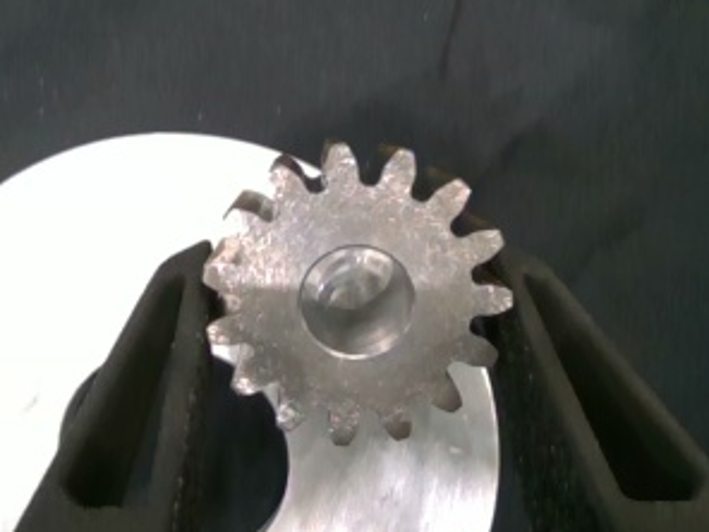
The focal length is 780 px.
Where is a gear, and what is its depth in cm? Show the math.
Location: (341, 279)
Edge pixels: (340, 146), (371, 410)
Size in pixels = √((371 - 340)² + (410 - 146)²) = 266 px
True size ≈ 3.6 cm
Distance = focal length × true size / size in pixels = 780 × 3.6 / 266 = 10.6 cm
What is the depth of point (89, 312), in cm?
16.1
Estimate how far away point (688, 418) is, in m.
0.160
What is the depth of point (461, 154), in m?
0.158
